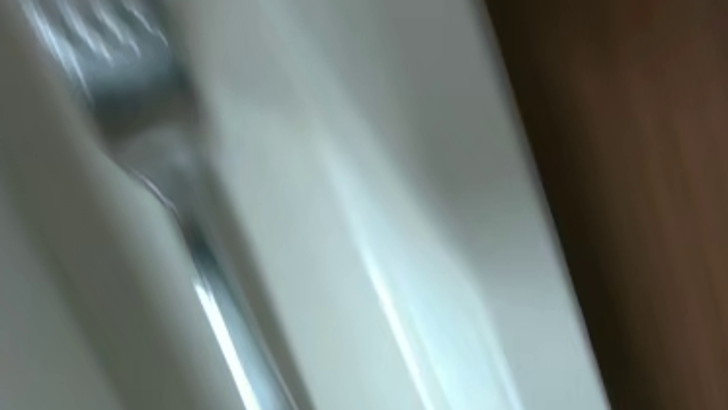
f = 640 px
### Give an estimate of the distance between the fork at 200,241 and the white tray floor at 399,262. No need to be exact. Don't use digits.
five centimetres

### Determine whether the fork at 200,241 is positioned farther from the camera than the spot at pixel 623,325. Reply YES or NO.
NO

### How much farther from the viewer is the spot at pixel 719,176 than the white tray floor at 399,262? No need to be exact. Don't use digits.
three centimetres

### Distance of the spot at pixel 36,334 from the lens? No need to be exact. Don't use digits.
fifteen centimetres

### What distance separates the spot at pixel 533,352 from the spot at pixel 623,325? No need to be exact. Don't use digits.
eight centimetres

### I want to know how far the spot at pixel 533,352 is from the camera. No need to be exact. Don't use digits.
thirteen centimetres

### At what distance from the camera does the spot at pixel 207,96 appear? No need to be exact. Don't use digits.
sixteen centimetres

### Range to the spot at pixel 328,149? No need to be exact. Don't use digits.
sixteen centimetres

